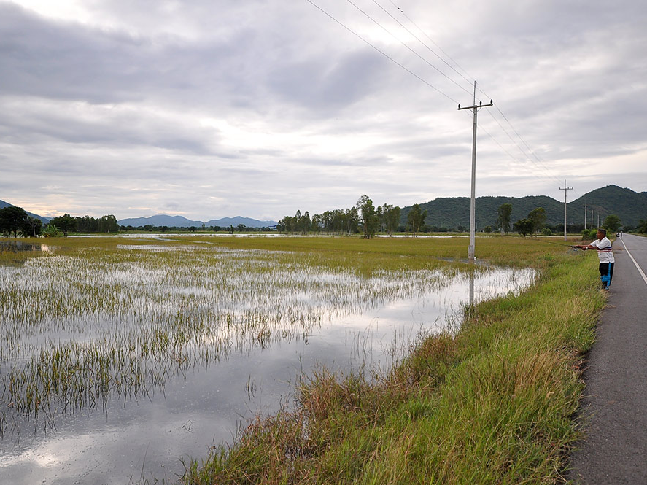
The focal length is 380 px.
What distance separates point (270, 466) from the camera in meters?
3.68

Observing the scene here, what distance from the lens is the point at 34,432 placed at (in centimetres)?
460

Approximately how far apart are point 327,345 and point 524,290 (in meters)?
9.37

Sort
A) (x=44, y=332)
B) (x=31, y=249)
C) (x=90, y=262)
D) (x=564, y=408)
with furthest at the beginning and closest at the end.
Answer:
(x=31, y=249), (x=90, y=262), (x=44, y=332), (x=564, y=408)

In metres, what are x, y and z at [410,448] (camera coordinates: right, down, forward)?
(0.80, 1.90, 3.49)

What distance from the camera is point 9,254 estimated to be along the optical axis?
3150 cm

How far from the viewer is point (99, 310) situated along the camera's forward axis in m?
11.3

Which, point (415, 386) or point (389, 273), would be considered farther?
point (389, 273)

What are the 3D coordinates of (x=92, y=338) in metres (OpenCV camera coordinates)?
(-5.23, 2.17, 8.45)

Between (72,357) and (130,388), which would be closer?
(130,388)

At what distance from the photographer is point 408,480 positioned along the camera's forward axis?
10.1 ft

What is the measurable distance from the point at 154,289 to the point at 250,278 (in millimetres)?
4570

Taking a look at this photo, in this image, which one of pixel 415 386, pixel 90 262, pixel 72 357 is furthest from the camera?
pixel 90 262

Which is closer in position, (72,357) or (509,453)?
(509,453)

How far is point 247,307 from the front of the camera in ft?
39.3

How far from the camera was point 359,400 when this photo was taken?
17.1 ft

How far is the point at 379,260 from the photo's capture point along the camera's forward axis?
28275 mm

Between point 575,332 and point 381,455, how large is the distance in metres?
5.68

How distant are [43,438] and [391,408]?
169 inches

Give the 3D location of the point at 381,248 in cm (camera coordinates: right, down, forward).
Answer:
(682, 72, 4428)

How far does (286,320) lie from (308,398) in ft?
16.7

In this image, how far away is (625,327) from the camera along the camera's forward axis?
8.12 metres

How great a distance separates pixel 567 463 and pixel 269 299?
10.6 metres
